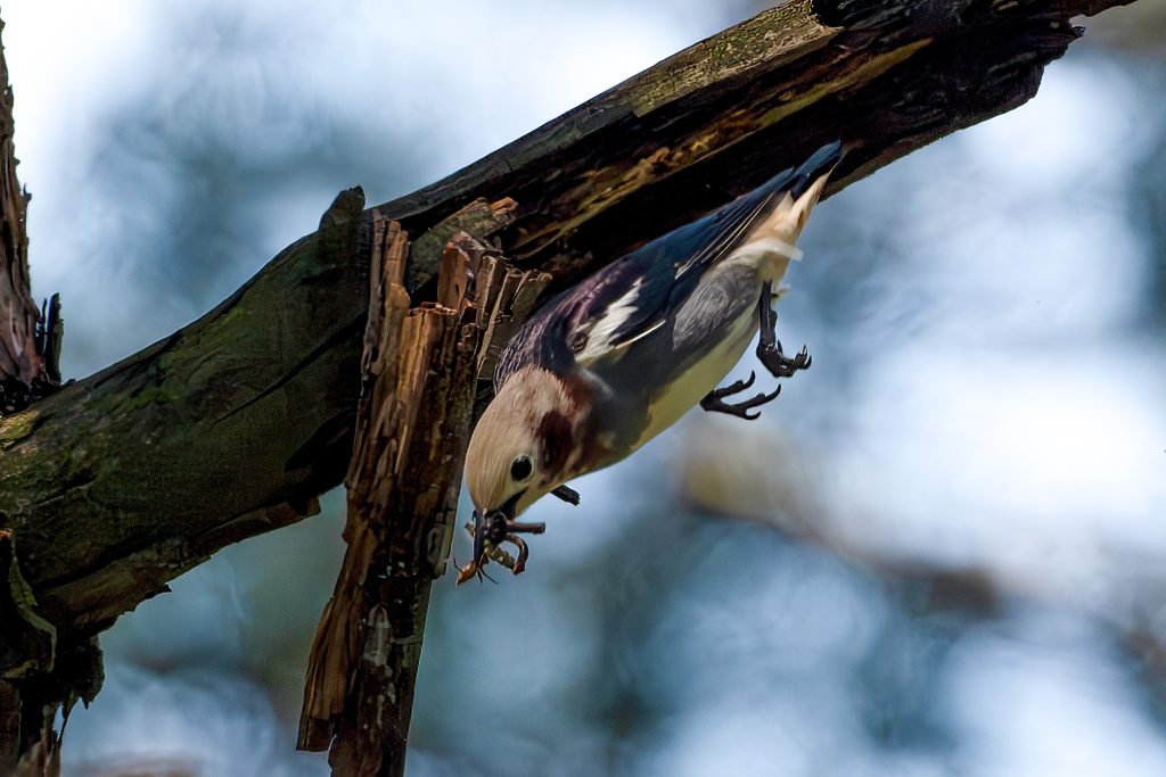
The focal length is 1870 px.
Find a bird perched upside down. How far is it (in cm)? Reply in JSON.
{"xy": [637, 352], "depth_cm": 55.1}
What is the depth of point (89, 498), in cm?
63.1
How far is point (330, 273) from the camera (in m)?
0.62
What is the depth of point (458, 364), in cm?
54.7
